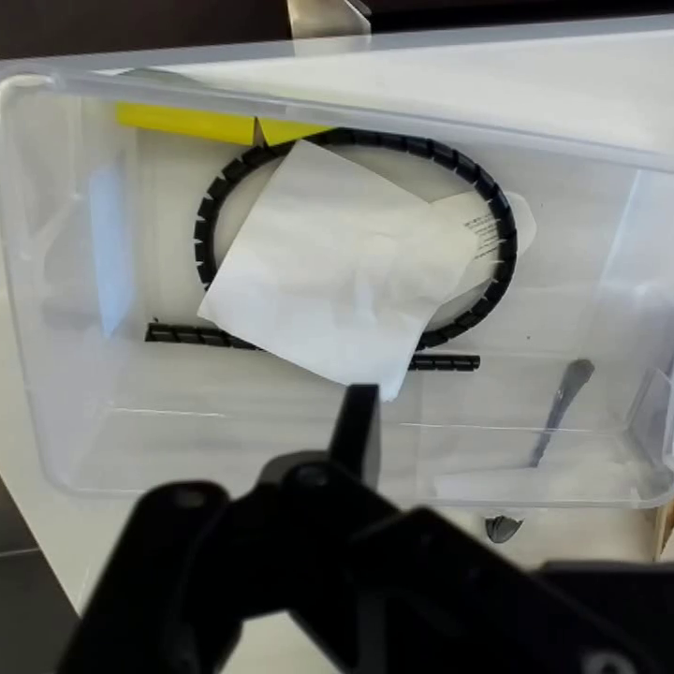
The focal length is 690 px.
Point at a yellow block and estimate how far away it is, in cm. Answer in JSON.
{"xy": [192, 123], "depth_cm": 34.1}
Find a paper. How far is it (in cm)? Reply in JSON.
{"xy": [346, 258], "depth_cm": 39.7}
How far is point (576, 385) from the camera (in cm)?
48.4
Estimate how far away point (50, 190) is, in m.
0.34
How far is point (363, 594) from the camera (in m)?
0.10
